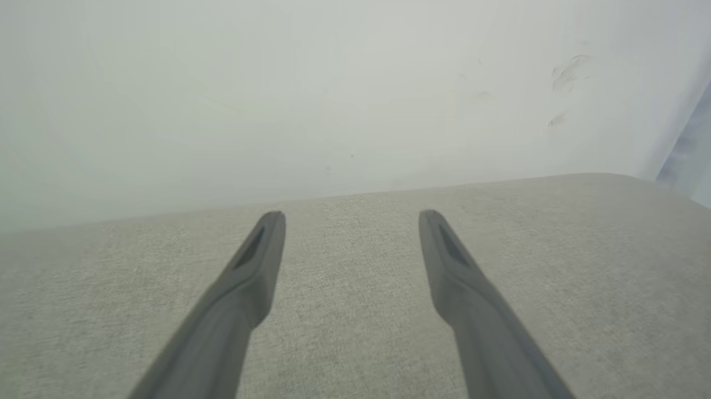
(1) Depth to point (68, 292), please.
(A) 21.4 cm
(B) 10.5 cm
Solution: A
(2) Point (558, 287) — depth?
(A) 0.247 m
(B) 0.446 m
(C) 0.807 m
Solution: A
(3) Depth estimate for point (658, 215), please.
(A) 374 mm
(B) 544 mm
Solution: A
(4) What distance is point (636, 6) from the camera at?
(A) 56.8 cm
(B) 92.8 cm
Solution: A
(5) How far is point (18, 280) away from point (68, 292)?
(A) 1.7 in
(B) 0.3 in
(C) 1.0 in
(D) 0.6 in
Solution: A
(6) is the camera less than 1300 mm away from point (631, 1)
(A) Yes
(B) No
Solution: A
